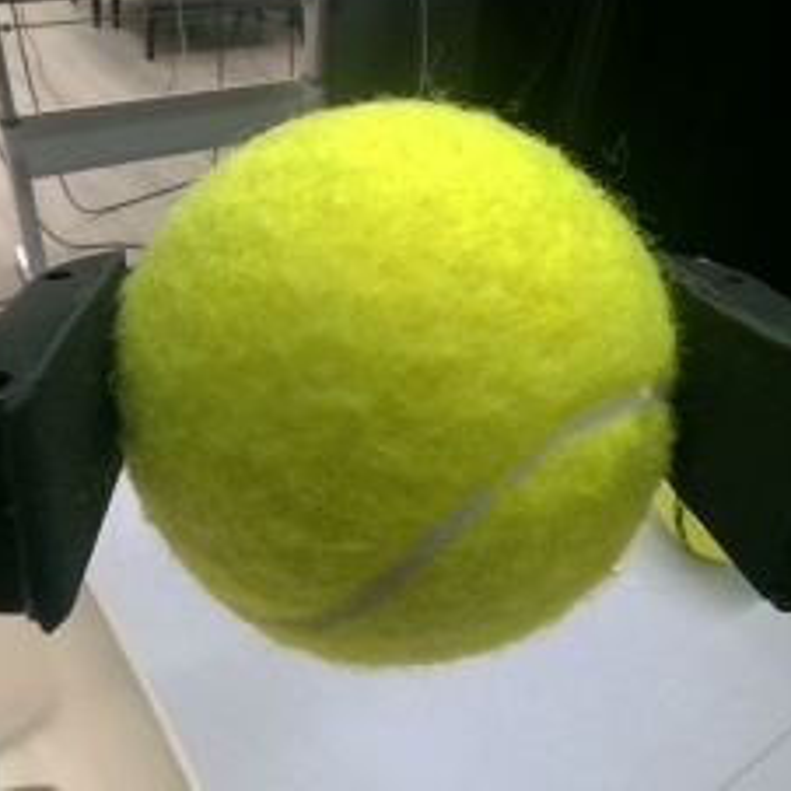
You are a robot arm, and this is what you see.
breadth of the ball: 6.8 cm.
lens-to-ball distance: 7.7 cm.
